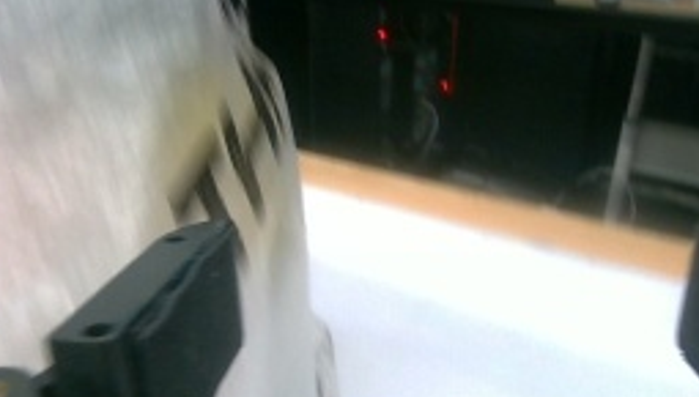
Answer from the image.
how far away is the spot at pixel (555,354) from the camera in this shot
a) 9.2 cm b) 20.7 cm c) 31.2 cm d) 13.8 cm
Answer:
c
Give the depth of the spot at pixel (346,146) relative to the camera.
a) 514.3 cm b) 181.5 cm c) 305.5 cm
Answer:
b
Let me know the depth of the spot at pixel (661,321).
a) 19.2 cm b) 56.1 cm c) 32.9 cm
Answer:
c
